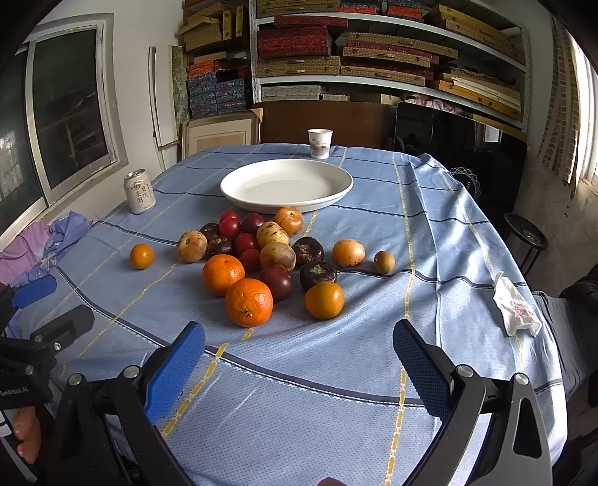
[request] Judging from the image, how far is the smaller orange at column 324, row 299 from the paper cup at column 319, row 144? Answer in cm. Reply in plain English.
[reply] About 55.0 centimeters.
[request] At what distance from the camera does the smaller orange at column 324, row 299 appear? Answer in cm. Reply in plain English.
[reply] Looks like 21.4 centimeters.
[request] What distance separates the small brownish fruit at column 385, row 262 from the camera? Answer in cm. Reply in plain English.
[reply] The depth is 26.9 centimeters.
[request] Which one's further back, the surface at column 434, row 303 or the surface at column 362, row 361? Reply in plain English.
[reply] The surface at column 434, row 303, it's more distant.
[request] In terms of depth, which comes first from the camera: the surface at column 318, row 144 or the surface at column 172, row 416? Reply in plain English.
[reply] The closer one is the surface at column 172, row 416.
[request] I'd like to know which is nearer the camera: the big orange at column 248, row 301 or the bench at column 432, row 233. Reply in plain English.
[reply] Going with the big orange.
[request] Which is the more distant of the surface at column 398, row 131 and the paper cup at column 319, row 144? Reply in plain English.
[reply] The surface at column 398, row 131 is further.
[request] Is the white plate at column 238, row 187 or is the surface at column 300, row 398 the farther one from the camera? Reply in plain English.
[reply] The white plate at column 238, row 187.
